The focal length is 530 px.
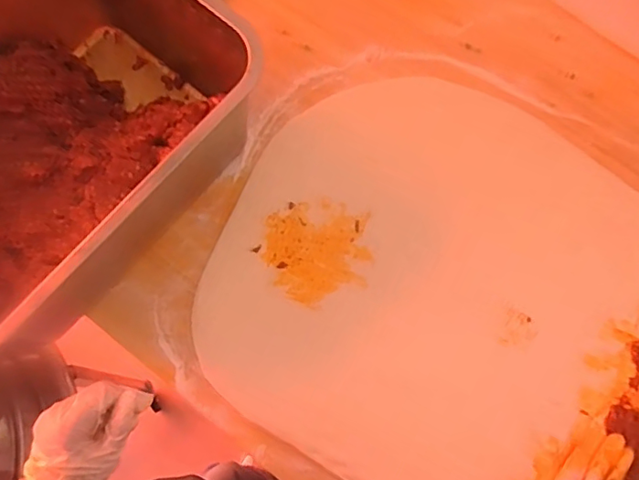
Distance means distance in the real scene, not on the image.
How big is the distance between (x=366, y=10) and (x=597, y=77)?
0.306 m

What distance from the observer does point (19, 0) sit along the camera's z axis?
0.593 metres

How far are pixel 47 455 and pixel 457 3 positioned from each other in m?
0.704

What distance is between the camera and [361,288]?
60.8cm

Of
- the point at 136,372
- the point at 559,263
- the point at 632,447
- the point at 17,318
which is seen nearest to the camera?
the point at 17,318

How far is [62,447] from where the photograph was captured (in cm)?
39.5

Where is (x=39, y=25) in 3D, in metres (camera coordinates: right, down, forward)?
(-0.328, -0.246, 0.637)

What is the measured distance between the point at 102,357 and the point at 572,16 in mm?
1148

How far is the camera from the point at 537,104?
718 millimetres

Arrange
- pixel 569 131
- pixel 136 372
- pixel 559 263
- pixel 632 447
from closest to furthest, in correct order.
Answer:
pixel 632 447, pixel 559 263, pixel 569 131, pixel 136 372

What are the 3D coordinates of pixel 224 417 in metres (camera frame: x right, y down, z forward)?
(-0.104, 0.194, 0.556)

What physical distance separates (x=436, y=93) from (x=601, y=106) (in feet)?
0.682

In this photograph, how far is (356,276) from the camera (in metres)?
0.611

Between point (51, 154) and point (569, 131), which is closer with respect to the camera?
point (51, 154)

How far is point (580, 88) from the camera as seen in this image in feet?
2.399

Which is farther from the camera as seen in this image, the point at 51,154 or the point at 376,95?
the point at 376,95

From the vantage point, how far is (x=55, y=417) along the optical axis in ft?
1.359

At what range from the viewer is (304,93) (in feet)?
2.265

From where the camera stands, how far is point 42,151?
1.980 feet

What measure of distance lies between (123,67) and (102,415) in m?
0.454

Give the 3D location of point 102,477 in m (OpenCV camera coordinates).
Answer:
(-0.179, 0.197, 0.409)

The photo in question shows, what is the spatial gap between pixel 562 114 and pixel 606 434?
1.280 feet
